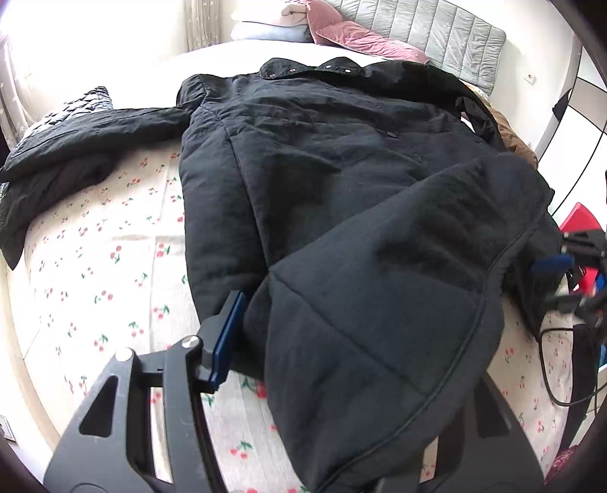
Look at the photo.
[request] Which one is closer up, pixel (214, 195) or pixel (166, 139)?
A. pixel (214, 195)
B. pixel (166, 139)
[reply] A
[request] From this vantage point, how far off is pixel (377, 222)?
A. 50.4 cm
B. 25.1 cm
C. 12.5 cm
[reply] C
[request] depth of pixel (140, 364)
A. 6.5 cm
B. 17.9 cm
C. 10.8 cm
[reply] A
